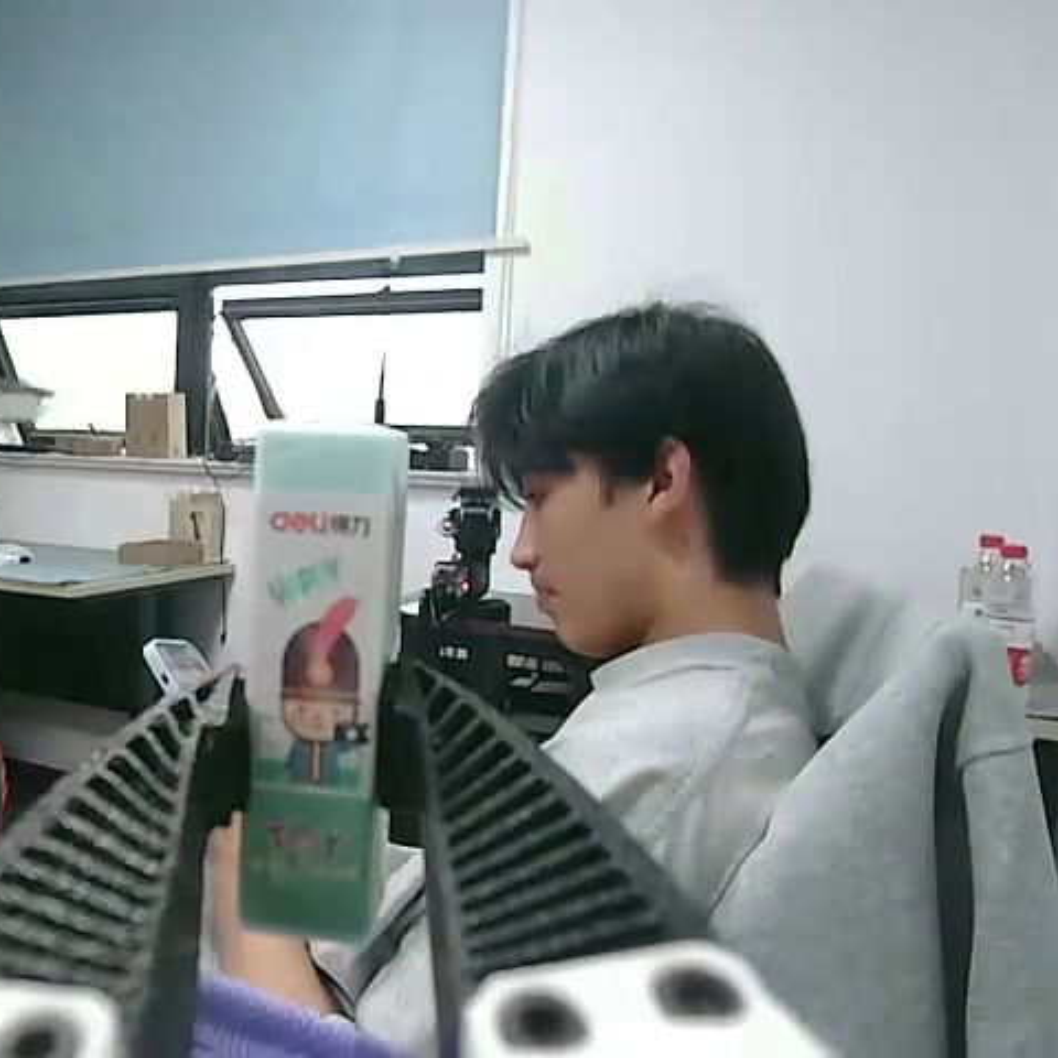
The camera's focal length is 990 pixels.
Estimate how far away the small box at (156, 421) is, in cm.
266.1
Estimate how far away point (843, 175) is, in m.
1.802
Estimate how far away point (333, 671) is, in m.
0.128
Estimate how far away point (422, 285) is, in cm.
229.1
